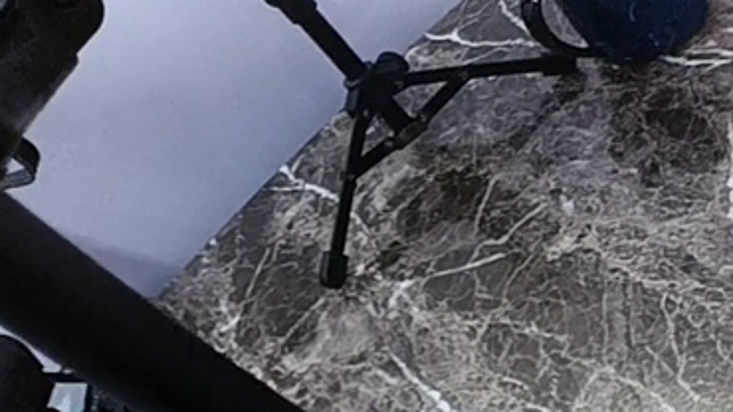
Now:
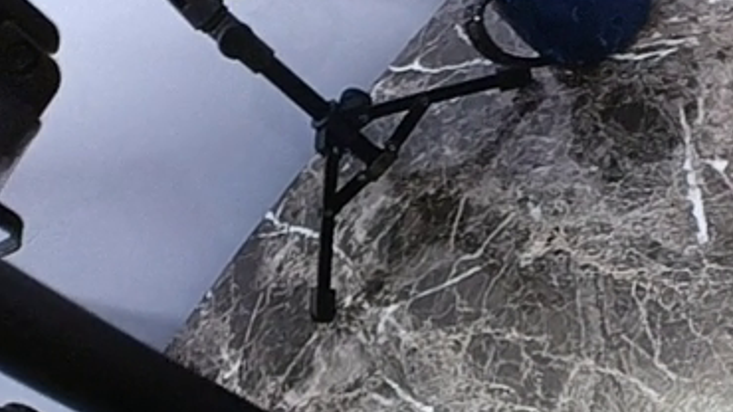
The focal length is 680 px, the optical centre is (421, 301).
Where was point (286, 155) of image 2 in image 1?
[309, 109]
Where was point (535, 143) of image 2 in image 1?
[574, 135]
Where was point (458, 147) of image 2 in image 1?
[492, 127]
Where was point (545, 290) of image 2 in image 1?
[571, 288]
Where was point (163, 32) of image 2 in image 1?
out of view
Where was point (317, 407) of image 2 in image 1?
[317, 375]
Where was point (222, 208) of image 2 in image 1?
[236, 156]
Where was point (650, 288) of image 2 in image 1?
[681, 302]
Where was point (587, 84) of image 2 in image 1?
[634, 82]
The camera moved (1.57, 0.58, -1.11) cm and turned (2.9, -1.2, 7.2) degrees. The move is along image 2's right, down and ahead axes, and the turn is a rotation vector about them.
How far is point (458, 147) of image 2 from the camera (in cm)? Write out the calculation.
Same point in image 1: (492, 127)
Lens distortion: small
Without the rotation = (492, 127) rotated by (-2.9, 1.2, -7.2) degrees = (485, 155)
Disparity in x = 485 − 458 = 27 px
Pixels from centre = 485 − 421 = 64 px
Depth = (focal length × move right − pixels from centre × move ahead) / disparity = (680 × 1.57 − 64 × (-1.11)) / 27 = (1067.6 − (-71.04)) / 27 = 1138.64 / 27 = 42.2 cm
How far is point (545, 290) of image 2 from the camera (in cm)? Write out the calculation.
Same point in image 1: (571, 288)
Lens distortion: small
Without the rotation = (571, 288) rotated by (-2.9, 1.2, -7.2) degrees = (585, 303)
Disparity in x = 585 − 545 = 40 px
Pixels from centre = 585 − 421 = 164 px
Depth = (focal length × move right − pixels from centre × move ahead) / disparity = (680 × 1.57 − 164 × (-1.11)) / 40 = (1067.6 − (-182.04)) / 40 = 1249.64 / 40 = 31.2 cm
